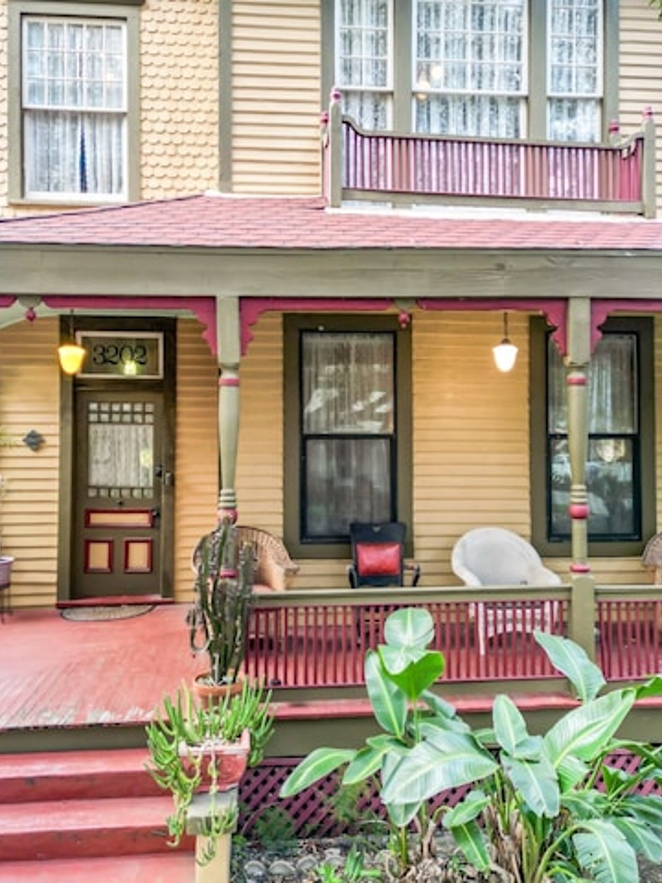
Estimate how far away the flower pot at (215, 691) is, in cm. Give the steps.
Endpoints: (193, 689), (241, 690)
Physical span ≈ 29.5 cm
Span in the image = sqrt((241 - 193)^2 + (690 - 689)^2) = 48 px
Focal length ≈ 710 px
Depth = focal length * physical span / span in the image = 710 * 29.5 / 48 = 436.4 cm
